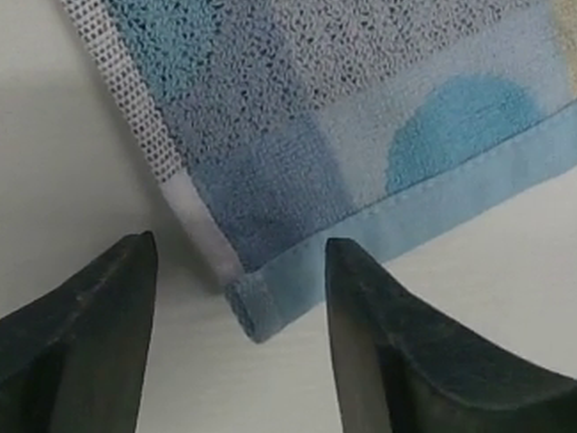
How far off is pixel x=157, y=419 from pixel x=38, y=116 (inches)? Number only.

3.3

pixel x=157, y=419 vs pixel x=414, y=391, which is further away

pixel x=157, y=419

How far into the scene is pixel x=79, y=116, counting from the camera (inches)? Number only.

5.3

Quick one: depth of pixel x=94, y=82 (inches)? Number only.

5.3

How far away from the viewer does pixel x=451, y=132 sit (inches)? Number only.

6.6

Say which is nearer to the lens: pixel x=565, y=318 or pixel x=38, y=116.

pixel x=38, y=116

I want to know how far pixel x=94, y=82 is from pixel x=565, y=318. Give it in inches. Number only.

6.1

